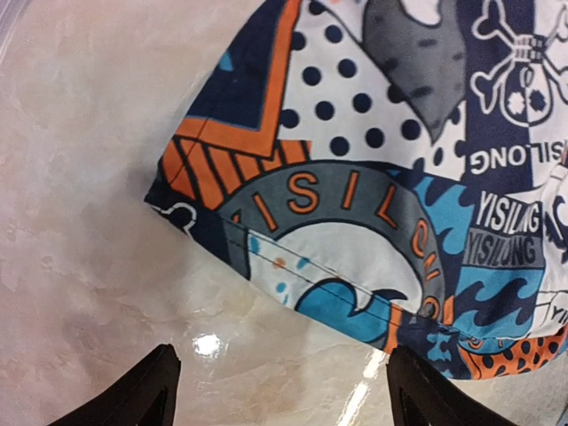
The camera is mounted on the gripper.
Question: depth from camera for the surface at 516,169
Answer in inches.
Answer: 5.8 in.

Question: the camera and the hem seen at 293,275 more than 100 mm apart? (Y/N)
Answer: Y.

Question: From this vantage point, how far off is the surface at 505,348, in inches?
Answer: 7.1 in.

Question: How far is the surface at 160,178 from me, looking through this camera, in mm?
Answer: 128 mm.

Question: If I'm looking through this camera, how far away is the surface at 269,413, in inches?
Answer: 6.3 in.

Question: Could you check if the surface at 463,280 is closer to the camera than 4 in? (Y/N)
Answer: N.

